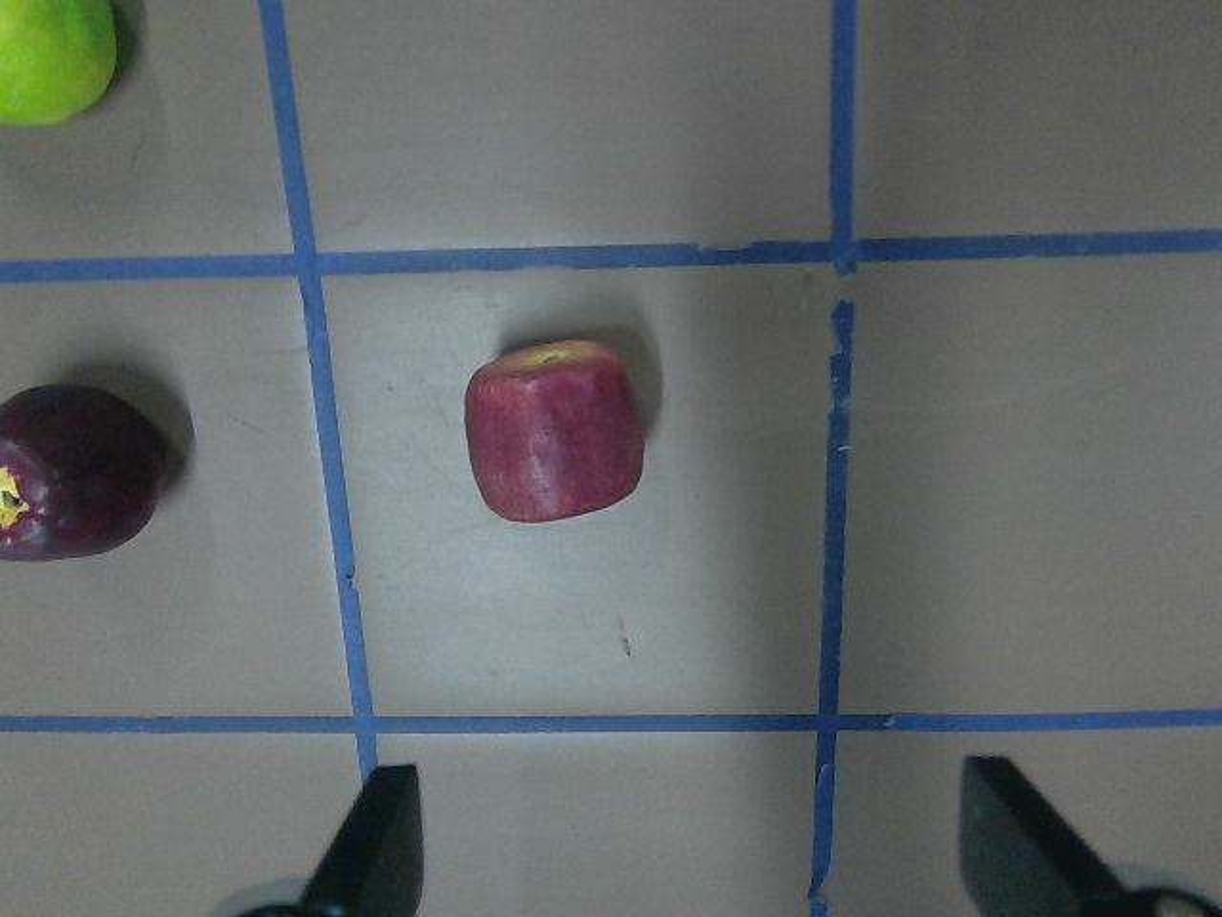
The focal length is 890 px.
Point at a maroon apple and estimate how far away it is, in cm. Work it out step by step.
Position in the image: (67, 474)
Edges: (87, 386), (87, 554)
Size in the image = 554 - 386 = 168 px
True size ≈ 7.4 cm
Depth = focal length × true size / size in the image = 890 × 7.4 / 168 = 39.2 cm
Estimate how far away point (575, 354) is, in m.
0.36
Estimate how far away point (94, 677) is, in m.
0.46
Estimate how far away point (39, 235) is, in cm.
39.5
